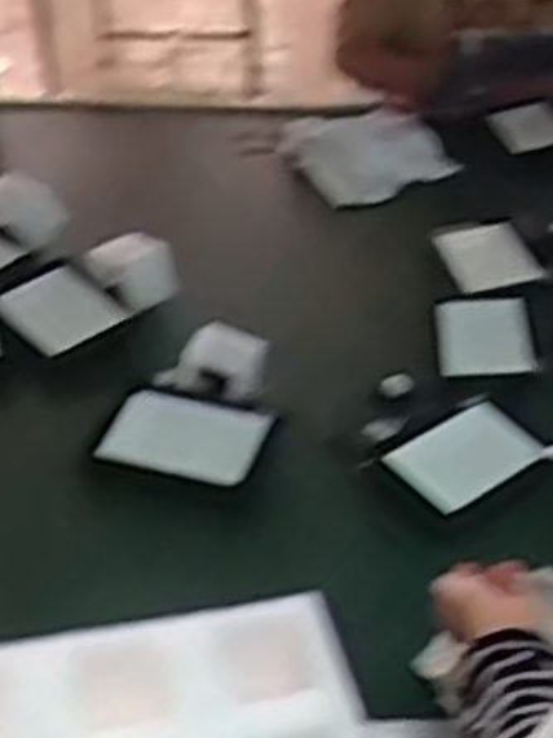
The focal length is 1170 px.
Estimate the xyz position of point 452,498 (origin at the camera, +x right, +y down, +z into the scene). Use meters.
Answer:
(0.175, 0.129, 1.147)

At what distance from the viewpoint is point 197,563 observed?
3.970 feet

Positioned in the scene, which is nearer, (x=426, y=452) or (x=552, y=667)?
(x=552, y=667)

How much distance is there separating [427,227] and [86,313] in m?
0.532

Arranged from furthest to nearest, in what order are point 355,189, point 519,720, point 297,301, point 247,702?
point 297,301, point 355,189, point 519,720, point 247,702

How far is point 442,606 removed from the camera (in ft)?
2.918

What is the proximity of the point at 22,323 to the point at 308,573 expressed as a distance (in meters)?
0.482

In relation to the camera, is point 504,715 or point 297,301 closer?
point 504,715

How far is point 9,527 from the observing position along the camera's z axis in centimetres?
122.7

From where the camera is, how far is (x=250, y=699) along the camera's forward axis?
1.636 ft

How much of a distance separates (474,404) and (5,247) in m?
0.633

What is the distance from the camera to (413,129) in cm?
184.4

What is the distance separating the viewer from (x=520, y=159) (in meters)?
1.809

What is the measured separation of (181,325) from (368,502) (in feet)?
1.103

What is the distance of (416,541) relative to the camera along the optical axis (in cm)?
116.7

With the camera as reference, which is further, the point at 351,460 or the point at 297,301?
the point at 297,301

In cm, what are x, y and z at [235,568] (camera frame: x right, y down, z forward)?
(-4.2, 20.5, 120.3)

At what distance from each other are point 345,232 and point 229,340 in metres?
0.572

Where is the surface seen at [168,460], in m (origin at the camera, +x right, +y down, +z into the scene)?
(-0.110, 0.094, 1.208)

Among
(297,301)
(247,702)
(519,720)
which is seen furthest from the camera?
(297,301)

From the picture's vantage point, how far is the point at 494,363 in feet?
4.650

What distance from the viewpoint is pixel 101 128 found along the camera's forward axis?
2.028 m

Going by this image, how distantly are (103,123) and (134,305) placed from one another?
0.652 metres
